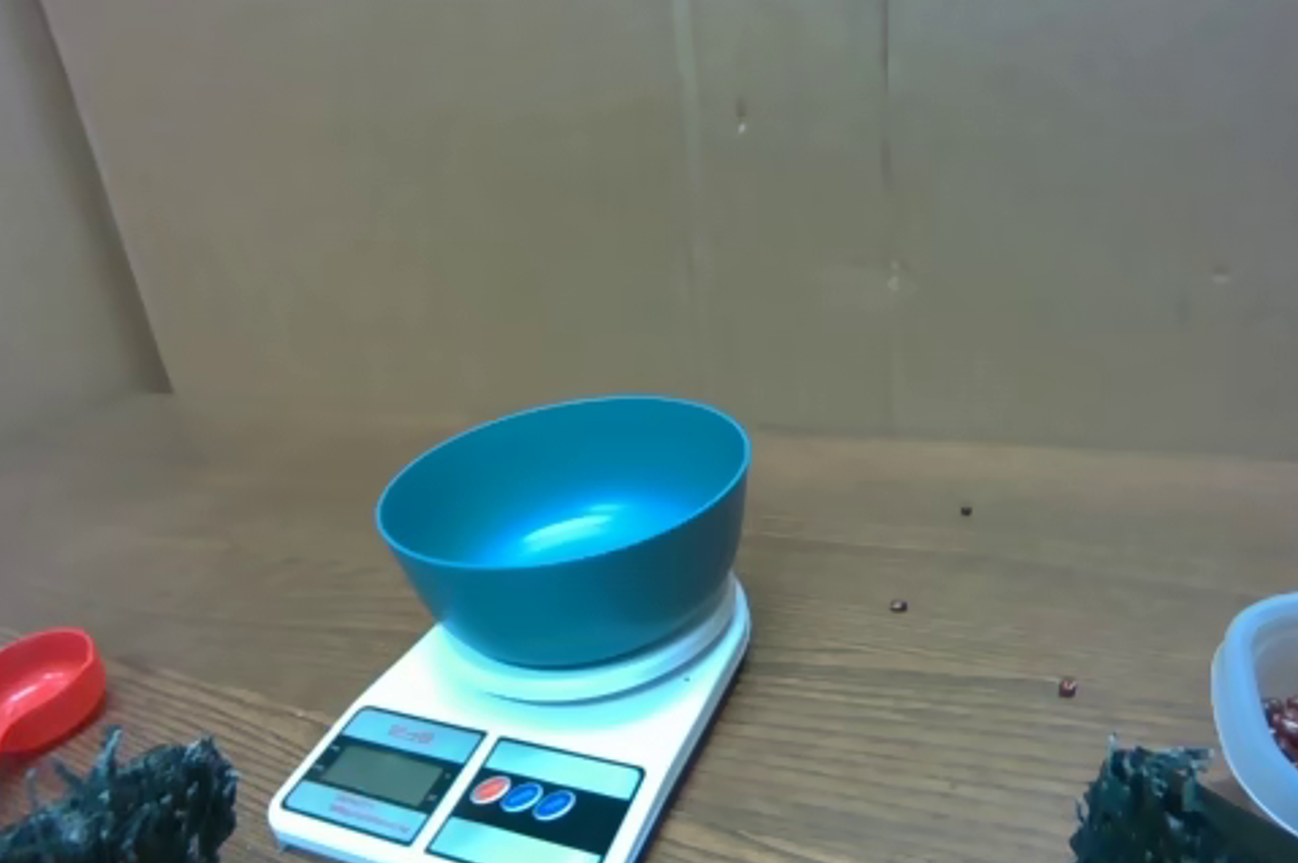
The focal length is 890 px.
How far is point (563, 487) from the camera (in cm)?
47.6
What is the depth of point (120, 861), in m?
0.074
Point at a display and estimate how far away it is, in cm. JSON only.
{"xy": [395, 777], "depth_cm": 35.5}
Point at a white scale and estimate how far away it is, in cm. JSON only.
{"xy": [481, 785], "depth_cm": 34.3}
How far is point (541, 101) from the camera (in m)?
0.646
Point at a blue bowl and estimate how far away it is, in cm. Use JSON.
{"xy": [558, 519], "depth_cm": 47.3}
